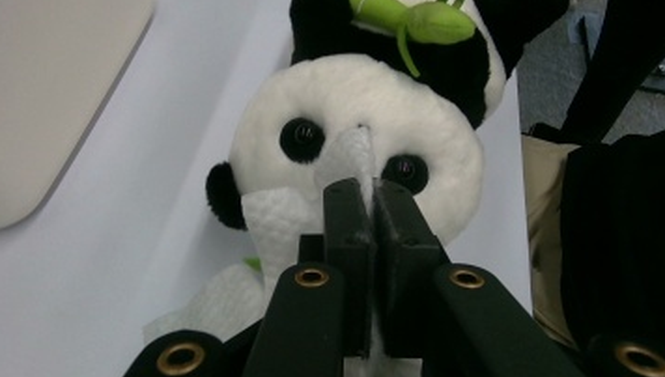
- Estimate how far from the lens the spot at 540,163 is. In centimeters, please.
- 45.6 cm from the camera.
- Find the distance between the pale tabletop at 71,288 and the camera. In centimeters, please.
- The depth is 25.0 cm.
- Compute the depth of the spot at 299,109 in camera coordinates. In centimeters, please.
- Depth: 19.8 cm.
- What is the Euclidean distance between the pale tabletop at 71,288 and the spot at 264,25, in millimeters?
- It comes to 259 mm.
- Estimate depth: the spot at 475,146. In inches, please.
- It's about 8.3 in away.
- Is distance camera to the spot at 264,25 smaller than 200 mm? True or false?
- false
